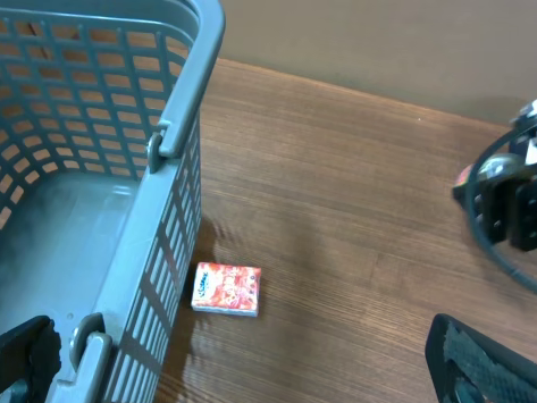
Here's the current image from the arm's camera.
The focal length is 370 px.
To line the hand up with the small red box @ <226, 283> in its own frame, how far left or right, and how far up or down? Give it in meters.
Left by 0.019 m, down by 0.187 m
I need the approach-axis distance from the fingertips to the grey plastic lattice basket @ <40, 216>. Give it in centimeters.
Approximately 33.3 cm
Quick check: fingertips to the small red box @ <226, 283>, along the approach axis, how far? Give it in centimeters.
Approximately 26.0 cm
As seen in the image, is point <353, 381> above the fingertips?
No
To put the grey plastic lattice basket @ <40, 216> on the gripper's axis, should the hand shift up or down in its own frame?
Down
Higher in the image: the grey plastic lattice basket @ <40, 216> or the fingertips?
The grey plastic lattice basket @ <40, 216>
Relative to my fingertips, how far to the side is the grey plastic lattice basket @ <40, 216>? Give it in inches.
Left by 10.0 in
